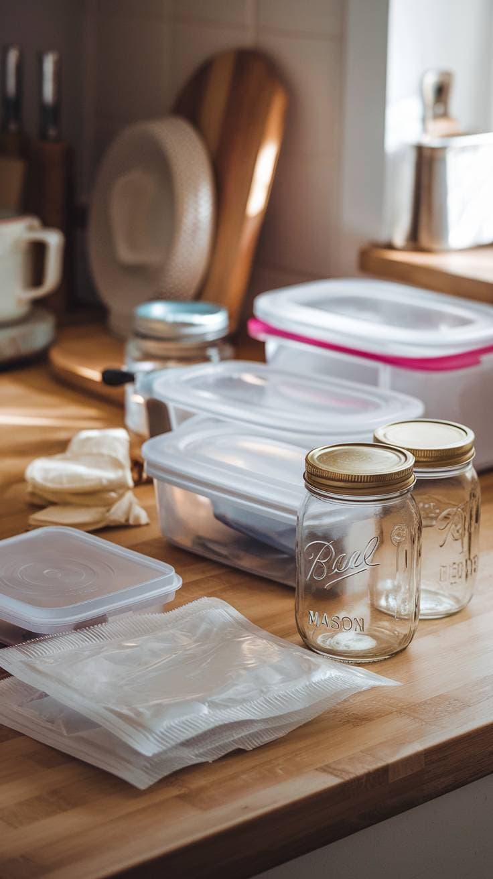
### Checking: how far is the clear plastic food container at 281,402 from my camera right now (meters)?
about 1.494 meters

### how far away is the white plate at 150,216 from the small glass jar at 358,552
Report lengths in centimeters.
about 78.2 centimeters

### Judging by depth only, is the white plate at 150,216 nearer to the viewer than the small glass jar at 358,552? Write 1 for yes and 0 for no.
0

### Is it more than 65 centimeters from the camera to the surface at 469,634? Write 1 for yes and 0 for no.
1

